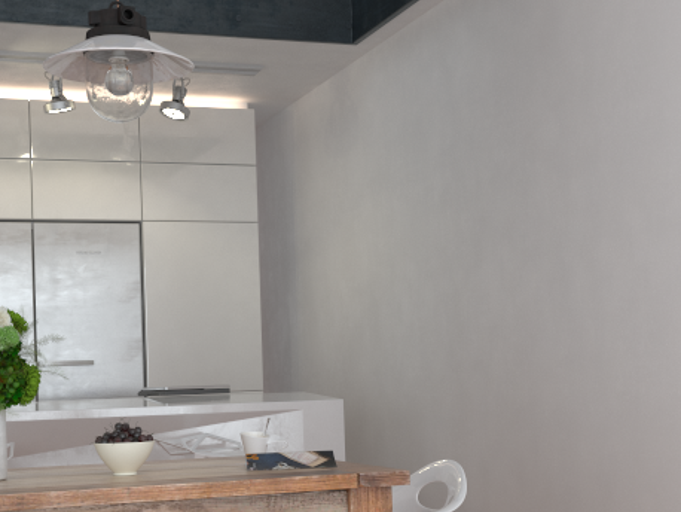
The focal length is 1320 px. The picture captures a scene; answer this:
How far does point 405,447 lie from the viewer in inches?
233

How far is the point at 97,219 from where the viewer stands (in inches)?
272

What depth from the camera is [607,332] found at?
14.1ft

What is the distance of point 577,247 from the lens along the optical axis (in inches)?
177

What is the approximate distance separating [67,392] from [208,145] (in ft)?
4.98

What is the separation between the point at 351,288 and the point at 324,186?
658 millimetres

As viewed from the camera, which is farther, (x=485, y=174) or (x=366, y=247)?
(x=366, y=247)

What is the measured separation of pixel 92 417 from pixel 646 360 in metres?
2.06

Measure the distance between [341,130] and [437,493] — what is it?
2.04 m

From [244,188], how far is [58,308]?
119 cm

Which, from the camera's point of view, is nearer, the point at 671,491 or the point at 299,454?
the point at 299,454

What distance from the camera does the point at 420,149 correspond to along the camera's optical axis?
578cm

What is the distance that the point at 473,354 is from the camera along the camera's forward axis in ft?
17.2

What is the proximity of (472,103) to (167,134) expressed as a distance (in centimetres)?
231

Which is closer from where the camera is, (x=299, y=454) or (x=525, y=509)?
(x=299, y=454)

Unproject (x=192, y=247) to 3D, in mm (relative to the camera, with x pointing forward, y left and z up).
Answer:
(7073, 789, 40)

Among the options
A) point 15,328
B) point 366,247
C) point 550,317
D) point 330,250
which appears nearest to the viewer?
point 15,328

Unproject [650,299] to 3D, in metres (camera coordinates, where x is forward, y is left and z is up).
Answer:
(4.07, -0.96, -0.14)

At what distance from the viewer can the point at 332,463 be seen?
3208 millimetres

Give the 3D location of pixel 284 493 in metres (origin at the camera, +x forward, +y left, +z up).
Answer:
(2.93, 0.12, -0.53)

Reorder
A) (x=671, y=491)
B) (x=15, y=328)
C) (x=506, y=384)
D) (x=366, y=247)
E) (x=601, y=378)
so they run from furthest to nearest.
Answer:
(x=366, y=247) > (x=506, y=384) > (x=601, y=378) > (x=671, y=491) > (x=15, y=328)

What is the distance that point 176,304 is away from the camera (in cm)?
701

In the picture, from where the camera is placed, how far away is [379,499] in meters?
2.99
